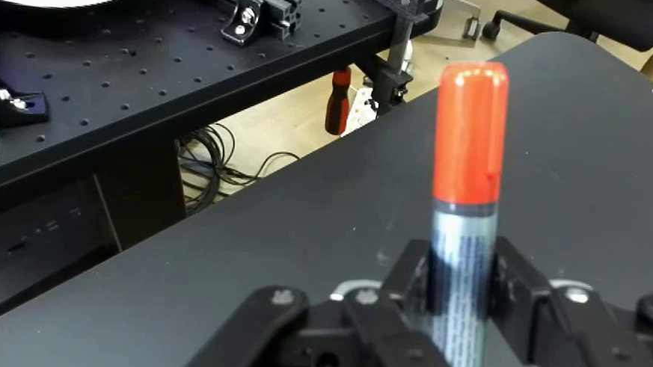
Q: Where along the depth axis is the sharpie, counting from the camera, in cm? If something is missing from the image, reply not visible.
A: 14.1 cm
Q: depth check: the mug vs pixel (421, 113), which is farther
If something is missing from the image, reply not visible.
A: not visible
